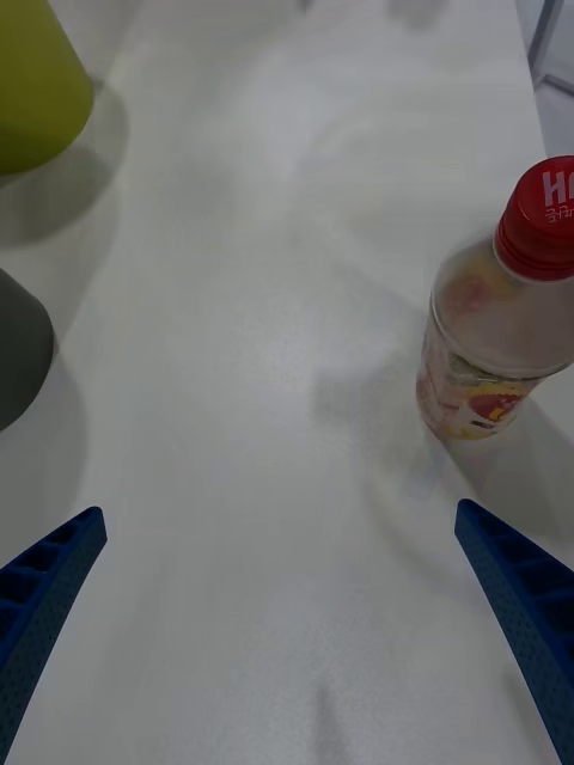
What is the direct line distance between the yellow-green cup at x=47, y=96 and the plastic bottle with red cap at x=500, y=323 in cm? About 48.0cm.
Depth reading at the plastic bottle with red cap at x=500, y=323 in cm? About 17.5cm.
